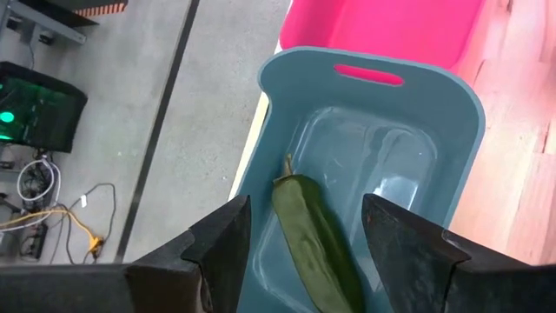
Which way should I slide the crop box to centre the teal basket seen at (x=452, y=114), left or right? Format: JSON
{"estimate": "right"}
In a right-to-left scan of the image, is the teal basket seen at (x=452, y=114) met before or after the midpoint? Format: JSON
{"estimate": "before"}
